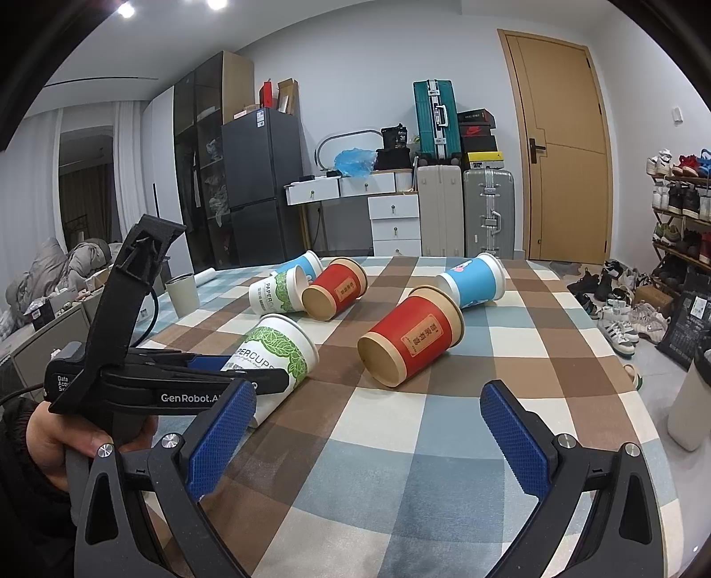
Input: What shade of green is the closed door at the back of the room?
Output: It is light brown, not green.
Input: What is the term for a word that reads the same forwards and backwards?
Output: A palindrome
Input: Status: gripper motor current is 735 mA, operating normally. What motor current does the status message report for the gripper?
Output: The reported gripper motor current is 735 mA.
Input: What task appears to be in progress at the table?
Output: Picking up paper cups with grippers
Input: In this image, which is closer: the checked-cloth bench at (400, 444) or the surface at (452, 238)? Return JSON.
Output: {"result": "checked-cloth bench at (400, 444)"}
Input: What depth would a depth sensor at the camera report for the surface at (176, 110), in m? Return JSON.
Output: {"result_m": 2.03}
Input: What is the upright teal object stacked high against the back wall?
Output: A suitcase
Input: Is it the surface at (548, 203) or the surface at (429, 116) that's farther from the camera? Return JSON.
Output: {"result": "surface at (548, 203)"}
